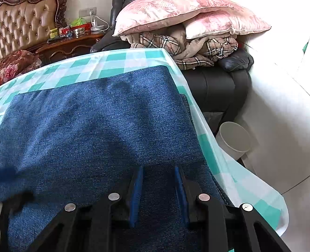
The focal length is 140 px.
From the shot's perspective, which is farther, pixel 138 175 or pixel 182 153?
pixel 182 153

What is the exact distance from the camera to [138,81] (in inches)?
6.49

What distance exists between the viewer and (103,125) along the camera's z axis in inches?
5.39

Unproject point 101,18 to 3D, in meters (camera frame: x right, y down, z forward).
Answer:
(-0.446, -0.917, 0.903)

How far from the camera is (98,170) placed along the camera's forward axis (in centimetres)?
11.0

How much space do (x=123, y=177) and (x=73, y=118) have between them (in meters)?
0.090

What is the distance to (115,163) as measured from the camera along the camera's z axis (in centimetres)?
11.5

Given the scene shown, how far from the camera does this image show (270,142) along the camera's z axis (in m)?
0.610

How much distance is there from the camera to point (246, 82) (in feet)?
2.234

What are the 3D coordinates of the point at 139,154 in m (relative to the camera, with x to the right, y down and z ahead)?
(-0.013, 0.024, 0.119)

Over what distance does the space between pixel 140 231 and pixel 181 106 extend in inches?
4.69

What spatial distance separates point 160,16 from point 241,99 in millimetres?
620

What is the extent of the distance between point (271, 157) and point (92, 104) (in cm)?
87.1

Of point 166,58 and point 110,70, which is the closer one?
point 110,70

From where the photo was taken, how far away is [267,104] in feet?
2.015

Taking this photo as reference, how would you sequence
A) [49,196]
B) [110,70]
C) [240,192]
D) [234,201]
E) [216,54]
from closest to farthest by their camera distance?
1. [49,196]
2. [234,201]
3. [240,192]
4. [110,70]
5. [216,54]

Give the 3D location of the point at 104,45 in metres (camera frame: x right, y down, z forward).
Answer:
(-0.231, -0.372, 0.555)

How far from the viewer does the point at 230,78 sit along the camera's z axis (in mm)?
667

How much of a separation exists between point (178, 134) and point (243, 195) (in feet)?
0.507

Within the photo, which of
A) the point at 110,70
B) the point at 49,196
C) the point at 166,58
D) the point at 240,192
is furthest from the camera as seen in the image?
the point at 166,58

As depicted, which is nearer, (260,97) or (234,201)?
(234,201)

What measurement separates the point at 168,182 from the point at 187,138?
0.043 meters

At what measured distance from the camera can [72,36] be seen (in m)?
0.847
